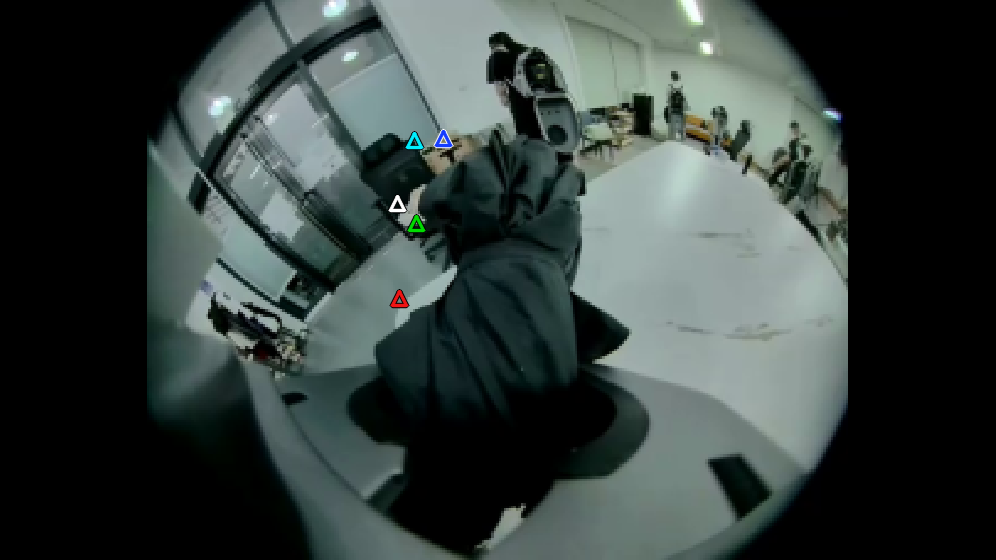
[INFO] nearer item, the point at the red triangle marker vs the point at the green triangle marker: the point at the green triangle marker
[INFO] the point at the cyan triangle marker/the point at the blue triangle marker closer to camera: the point at the blue triangle marker
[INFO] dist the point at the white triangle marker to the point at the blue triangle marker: 0.80 m
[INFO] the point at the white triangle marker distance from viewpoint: 1.14 m
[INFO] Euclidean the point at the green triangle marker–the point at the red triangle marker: 0.80 m
